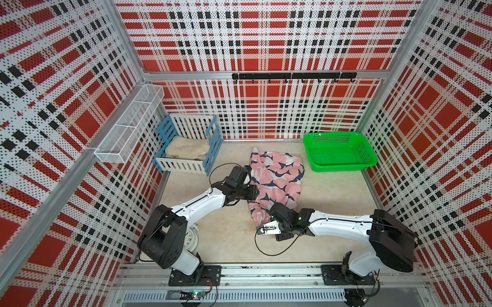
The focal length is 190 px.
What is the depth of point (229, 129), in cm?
124.3
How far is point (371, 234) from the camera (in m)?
0.444
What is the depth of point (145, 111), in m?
0.774
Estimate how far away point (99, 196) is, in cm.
67.5
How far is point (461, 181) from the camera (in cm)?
61.6
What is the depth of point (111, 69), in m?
0.733
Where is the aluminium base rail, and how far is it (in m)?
(221, 285), 0.739 m
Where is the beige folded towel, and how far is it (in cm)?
(178, 146), 114.0 cm
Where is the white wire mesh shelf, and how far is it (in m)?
(118, 143), 0.705 m
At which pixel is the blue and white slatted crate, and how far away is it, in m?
(188, 142), 1.175 m
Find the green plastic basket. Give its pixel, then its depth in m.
(337, 152), 1.195 m
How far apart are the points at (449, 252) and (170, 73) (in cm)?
134.9
